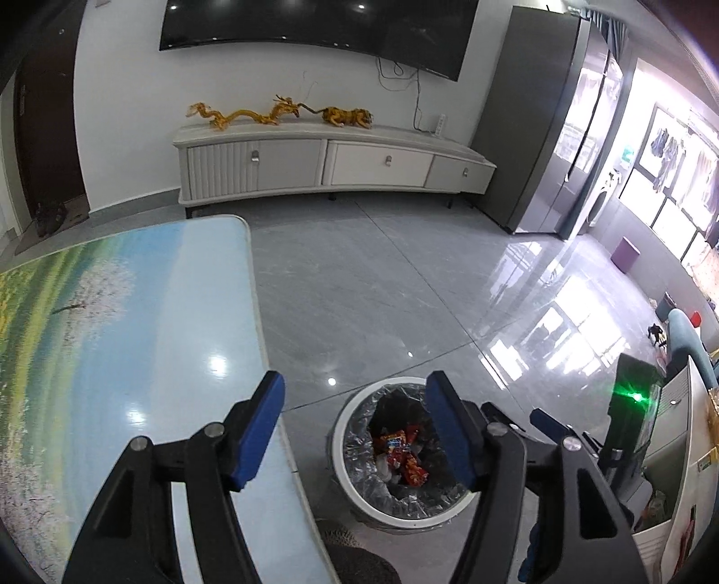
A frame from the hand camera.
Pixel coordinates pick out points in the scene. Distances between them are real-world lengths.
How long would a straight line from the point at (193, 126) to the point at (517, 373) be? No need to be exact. I'd say 165cm.
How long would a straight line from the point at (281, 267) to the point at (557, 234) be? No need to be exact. I'd say 244cm.
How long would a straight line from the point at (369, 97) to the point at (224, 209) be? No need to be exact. I'd say 96cm.
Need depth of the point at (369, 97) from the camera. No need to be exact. It's roughly 118cm from the lens.
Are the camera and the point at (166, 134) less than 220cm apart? Yes
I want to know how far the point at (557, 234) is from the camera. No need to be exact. Its depth is about 201cm.
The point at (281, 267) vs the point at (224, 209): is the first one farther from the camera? No
